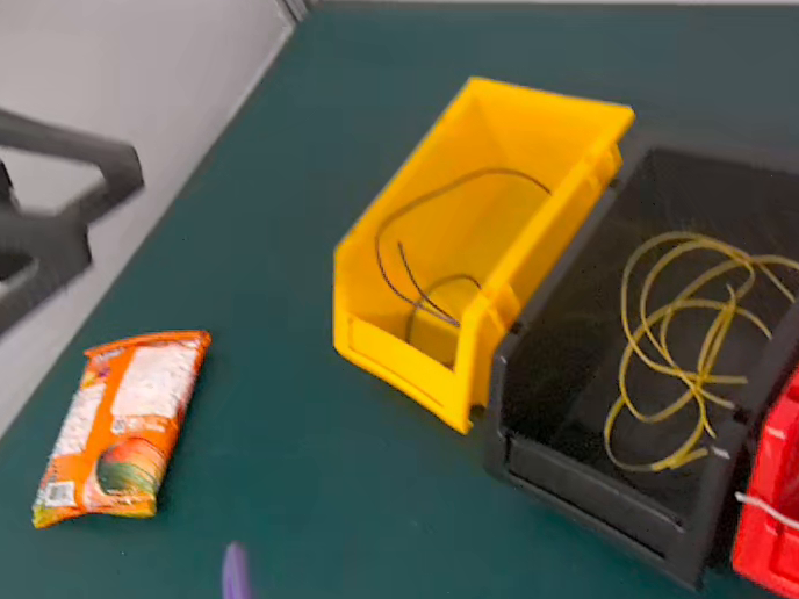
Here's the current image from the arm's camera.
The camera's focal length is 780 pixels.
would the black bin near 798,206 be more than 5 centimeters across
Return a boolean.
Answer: True
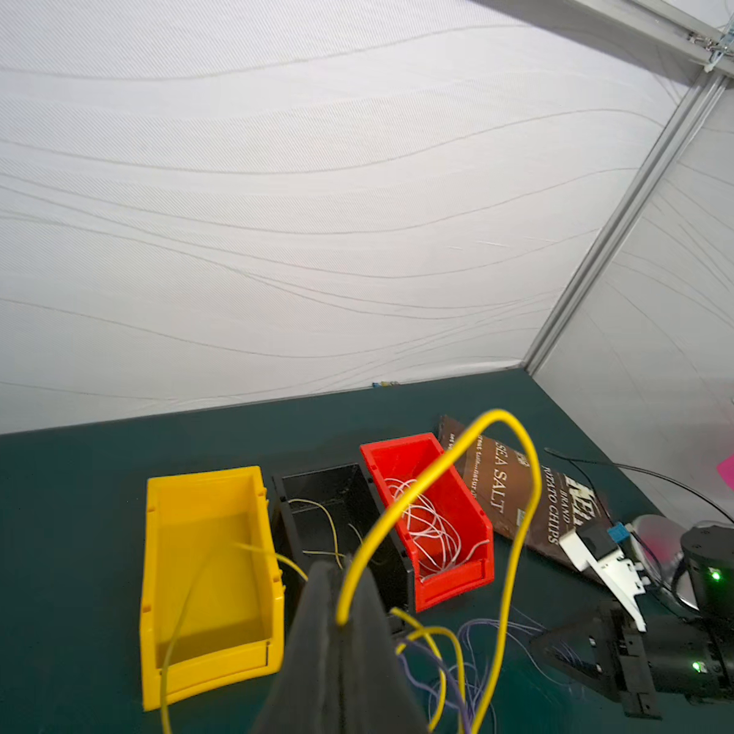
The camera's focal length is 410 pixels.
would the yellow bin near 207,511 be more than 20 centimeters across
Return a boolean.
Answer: False
